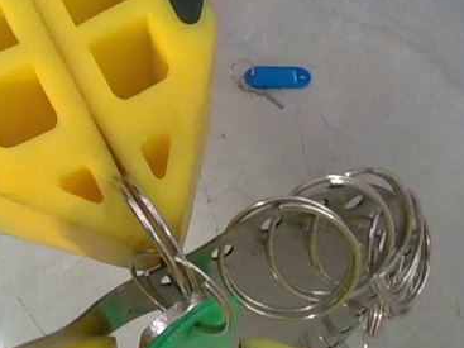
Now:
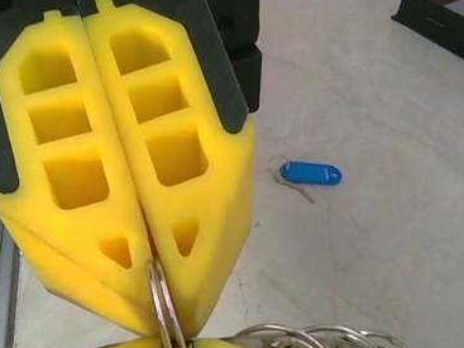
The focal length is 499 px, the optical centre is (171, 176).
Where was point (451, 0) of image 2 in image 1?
out of view
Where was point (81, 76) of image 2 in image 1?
moved
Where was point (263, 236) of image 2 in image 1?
[231, 147]
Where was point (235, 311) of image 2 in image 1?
[207, 229]
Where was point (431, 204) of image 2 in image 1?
[407, 98]
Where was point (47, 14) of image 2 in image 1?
moved
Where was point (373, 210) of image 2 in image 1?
[346, 110]
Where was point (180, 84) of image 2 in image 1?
moved
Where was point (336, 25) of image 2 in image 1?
out of view
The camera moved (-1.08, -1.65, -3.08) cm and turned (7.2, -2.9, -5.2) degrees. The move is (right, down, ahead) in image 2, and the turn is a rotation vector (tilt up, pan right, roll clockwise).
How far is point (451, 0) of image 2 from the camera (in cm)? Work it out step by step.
Same point in image 1: out of view, so can't triangulate
Depth ≈ 52.2 cm
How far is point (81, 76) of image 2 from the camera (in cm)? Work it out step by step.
Same point in image 1: it moved, so can't triangulate
Depth ≈ 9.6 cm
